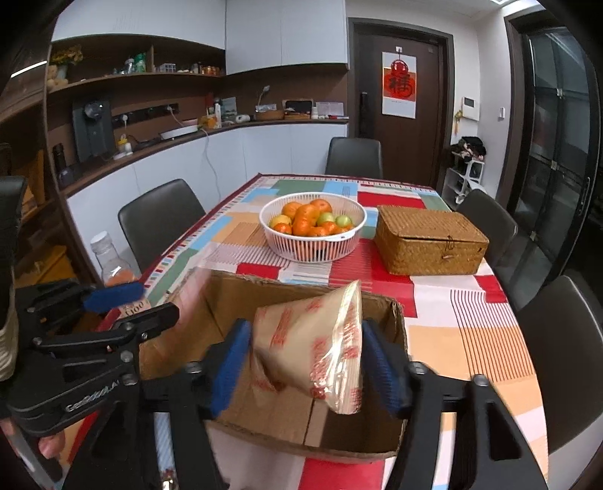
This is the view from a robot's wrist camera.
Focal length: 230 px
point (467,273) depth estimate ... 46.4 centimeters
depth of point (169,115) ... 134.8 centimeters
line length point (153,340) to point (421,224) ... 51.9 centimeters
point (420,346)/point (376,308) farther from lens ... point (420,346)
